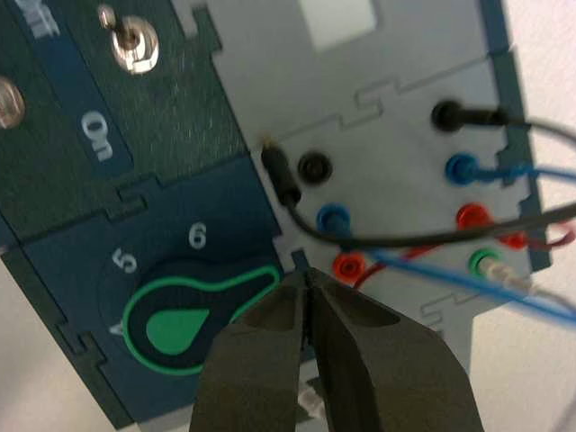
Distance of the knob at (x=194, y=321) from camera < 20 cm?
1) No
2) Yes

2) Yes

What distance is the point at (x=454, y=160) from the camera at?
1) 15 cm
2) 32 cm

1) 15 cm

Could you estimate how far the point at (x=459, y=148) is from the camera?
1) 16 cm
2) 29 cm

1) 16 cm

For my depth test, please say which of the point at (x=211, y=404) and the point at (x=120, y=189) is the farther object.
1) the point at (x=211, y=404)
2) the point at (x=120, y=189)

2) the point at (x=120, y=189)

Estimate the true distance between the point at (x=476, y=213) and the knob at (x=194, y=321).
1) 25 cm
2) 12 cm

2) 12 cm

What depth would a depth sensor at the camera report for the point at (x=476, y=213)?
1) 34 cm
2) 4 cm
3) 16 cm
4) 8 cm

3) 16 cm

